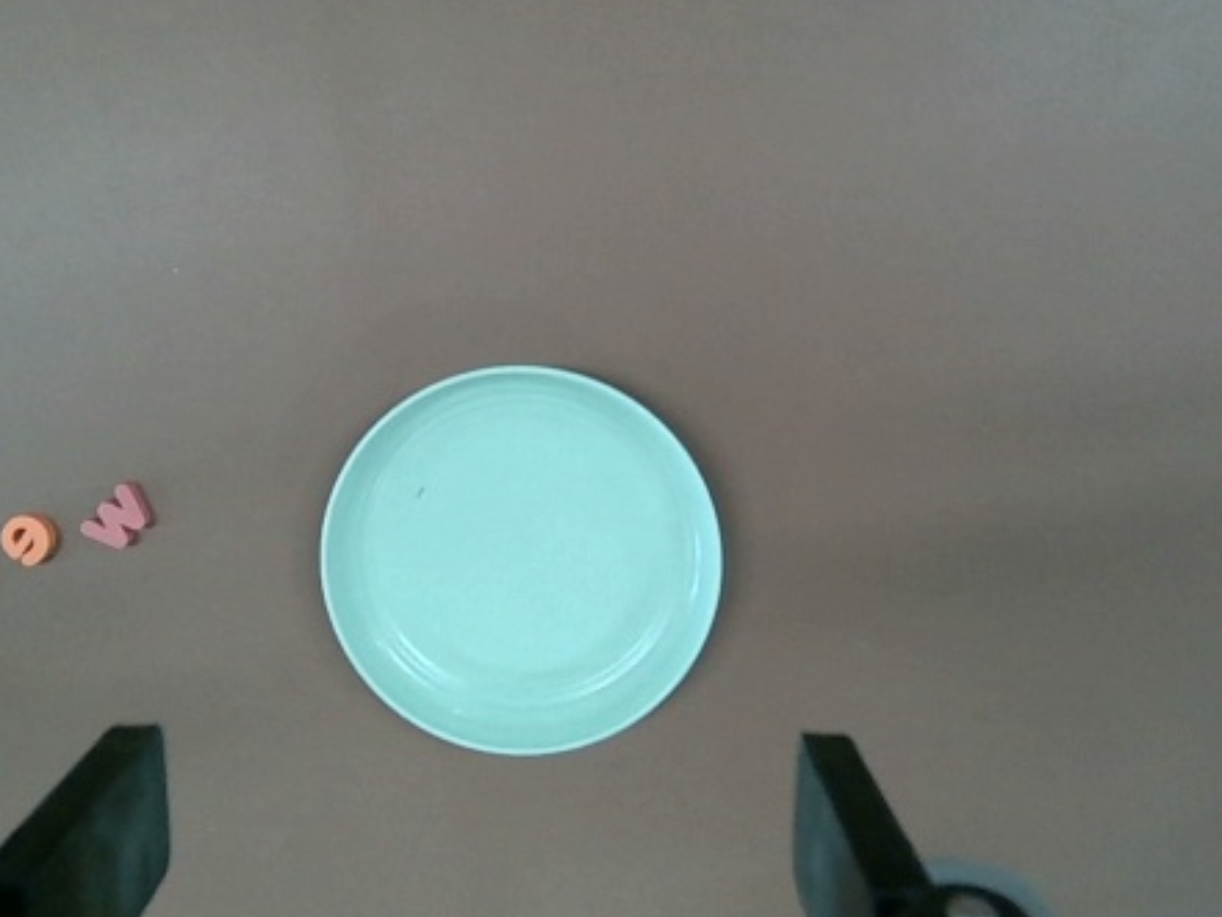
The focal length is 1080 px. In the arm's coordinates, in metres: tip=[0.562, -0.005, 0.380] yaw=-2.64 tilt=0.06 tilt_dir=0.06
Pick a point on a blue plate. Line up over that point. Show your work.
Blue plate: at (519, 536)
Going straight down, the gripper lands at: (571, 418)
Error right in the image ≈ -0.027 m
Error up in the image ≈ -0.062 m
Image right, in the arm's axes = (cos(yaw), sin(yaw)) = (cos(-2.64), sin(-2.64)) = (-0.877, -0.481)
Image up, in the arm's axes = (-sin(yaw), cos(yaw)) = (0.481, -0.877)
Move = error right · image right + error up · image up = -0.027 · (-0.877, -0.481) + (-0.062) · (0.481, -0.877) = (-0.006, 0.067) m
Goal = tip + move = (0.562, -0.005) + (-0.006, 0.067) = (0.556, 0.062) m
Length of the move = √((-0.006)² + 0.067²) = 0.067 m
Lined up already (within 0.02 m)? 0.067 ≥ 0.02, so no
